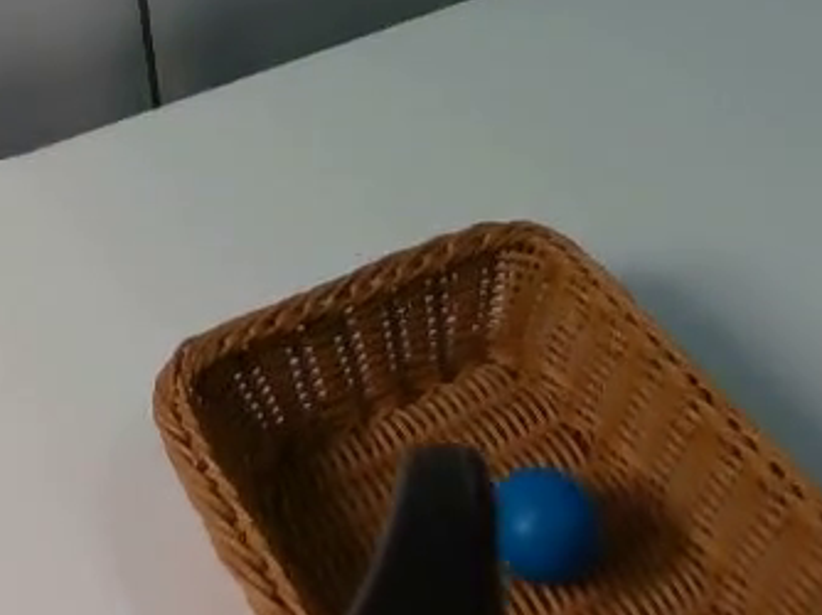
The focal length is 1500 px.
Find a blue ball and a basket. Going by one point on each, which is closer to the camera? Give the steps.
Blue ball: pixel (545, 517), depth: about 56.3 cm
Basket: pixel (490, 340), depth: about 66.5 cm
Depths: 56.3 < 66.5
Closer to the camera: blue ball
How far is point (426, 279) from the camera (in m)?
0.637
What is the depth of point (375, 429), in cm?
63.6
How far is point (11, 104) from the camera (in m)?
0.852
